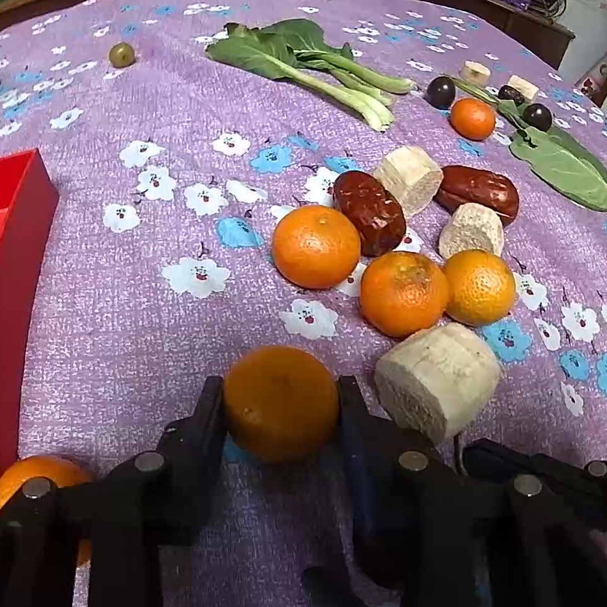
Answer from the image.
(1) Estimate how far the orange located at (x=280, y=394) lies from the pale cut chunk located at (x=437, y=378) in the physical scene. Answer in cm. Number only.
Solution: 4.7
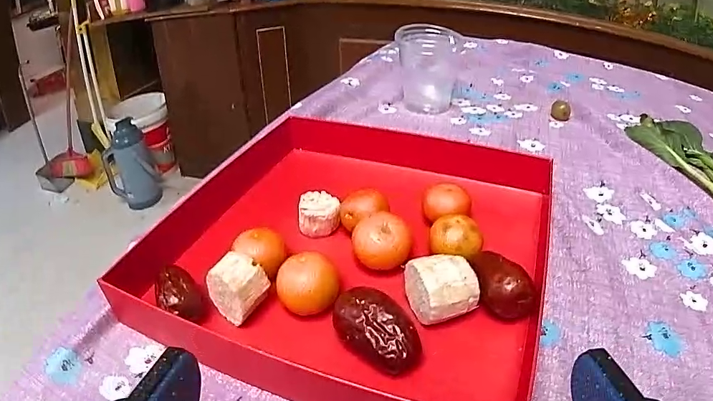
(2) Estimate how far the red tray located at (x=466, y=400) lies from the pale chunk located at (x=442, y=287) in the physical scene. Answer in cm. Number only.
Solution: 6.0
